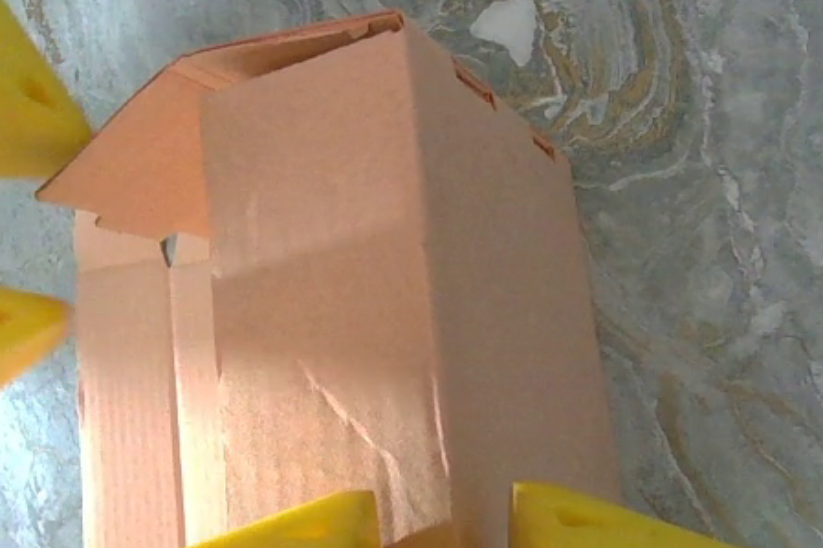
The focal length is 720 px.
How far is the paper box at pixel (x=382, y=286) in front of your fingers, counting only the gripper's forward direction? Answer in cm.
1.8 cm
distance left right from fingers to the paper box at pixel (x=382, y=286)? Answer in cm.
left 0.9 cm
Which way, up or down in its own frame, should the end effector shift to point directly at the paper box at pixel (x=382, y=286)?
up
